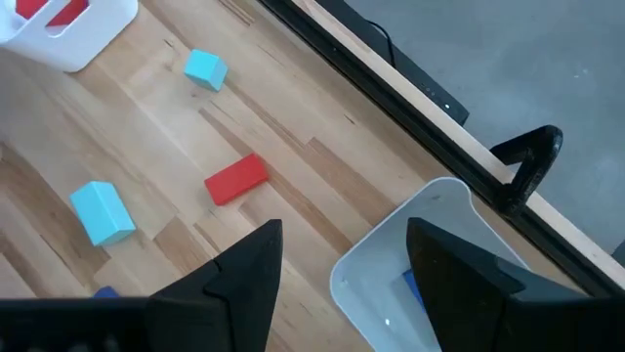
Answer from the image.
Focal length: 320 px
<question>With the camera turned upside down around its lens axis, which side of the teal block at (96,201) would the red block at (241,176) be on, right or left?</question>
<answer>Left</answer>
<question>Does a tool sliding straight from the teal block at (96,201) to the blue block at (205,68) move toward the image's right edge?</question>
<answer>Yes</answer>
